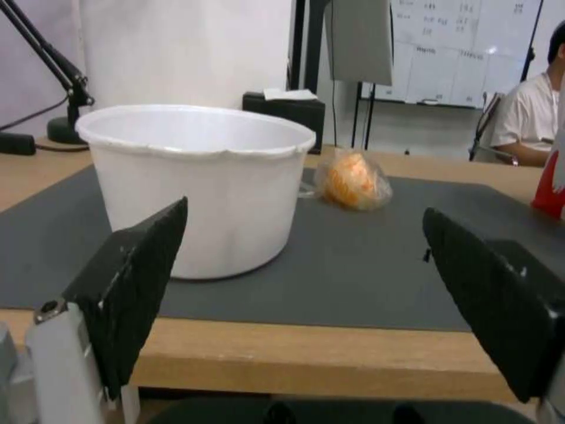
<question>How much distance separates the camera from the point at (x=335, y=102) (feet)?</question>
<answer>Roughly 9.3 ft.</answer>
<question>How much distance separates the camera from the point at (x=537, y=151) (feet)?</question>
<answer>Roughly 5.6 ft.</answer>
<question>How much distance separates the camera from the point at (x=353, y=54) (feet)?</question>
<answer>Roughly 6.1 ft.</answer>
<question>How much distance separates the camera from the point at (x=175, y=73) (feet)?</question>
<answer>Roughly 2.5 ft.</answer>
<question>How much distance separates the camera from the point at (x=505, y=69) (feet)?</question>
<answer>Roughly 9.1 ft.</answer>
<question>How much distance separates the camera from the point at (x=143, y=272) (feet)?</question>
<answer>Roughly 0.3 ft.</answer>
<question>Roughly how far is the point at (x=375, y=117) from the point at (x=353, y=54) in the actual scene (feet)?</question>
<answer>Roughly 3.9 ft.</answer>
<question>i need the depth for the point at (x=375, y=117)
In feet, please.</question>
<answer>Roughly 9.7 ft.</answer>
